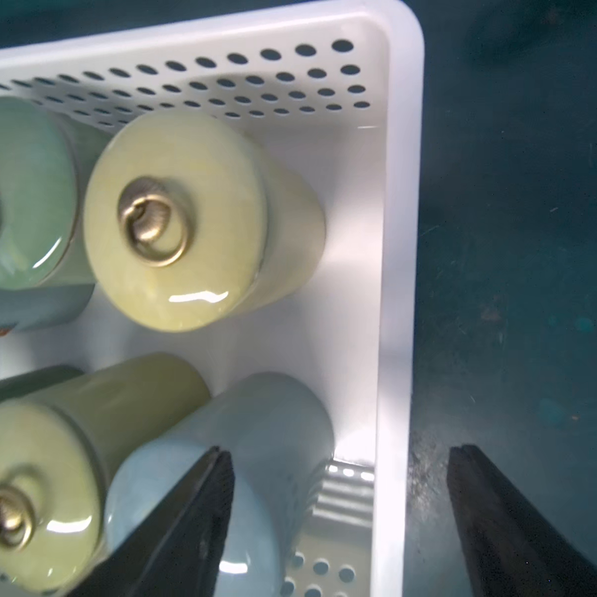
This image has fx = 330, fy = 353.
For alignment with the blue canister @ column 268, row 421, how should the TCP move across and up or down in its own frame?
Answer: 0.032 meters to the left / 0.038 meters down.
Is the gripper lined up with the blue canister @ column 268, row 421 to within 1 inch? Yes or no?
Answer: No.
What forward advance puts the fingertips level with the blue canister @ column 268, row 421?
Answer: 0.053 meters.
